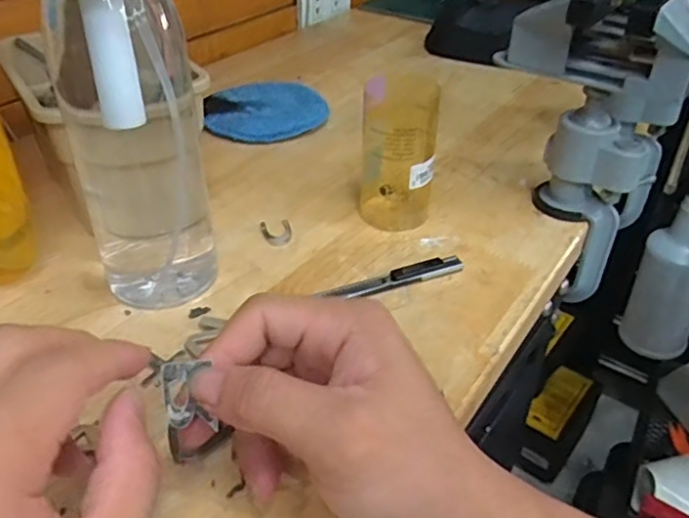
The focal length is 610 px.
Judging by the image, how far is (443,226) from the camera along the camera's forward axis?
0.443 m

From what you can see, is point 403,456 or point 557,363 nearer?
point 403,456

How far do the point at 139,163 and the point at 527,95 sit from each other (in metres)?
0.453

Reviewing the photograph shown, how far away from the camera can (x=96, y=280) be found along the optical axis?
38.8 cm

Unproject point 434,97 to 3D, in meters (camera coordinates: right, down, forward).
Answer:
(0.060, -0.107, 0.404)

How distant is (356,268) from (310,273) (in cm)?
3.0

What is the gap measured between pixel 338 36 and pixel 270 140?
1.082 feet

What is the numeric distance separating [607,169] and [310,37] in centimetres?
49.6

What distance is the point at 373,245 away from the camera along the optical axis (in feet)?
1.376

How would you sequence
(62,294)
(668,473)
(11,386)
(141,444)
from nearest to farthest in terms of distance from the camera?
1. (11,386)
2. (141,444)
3. (62,294)
4. (668,473)

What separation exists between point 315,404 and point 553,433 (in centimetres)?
105.5

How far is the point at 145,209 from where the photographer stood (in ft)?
1.087

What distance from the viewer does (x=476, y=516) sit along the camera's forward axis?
8.66 inches

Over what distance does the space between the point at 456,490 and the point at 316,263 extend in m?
0.211

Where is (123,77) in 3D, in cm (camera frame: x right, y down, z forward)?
(-11.0, -9.0, 30.4)

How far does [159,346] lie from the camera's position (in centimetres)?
33.9

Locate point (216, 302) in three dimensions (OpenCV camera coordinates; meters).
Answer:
(-0.078, 0.026, 0.371)

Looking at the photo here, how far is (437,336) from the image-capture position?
13.88 inches

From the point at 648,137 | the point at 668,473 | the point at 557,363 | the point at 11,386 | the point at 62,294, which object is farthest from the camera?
the point at 557,363

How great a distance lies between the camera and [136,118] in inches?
12.44

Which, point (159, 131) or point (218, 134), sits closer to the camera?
point (159, 131)

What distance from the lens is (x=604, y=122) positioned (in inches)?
16.52

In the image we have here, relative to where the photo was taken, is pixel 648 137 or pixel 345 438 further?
pixel 648 137
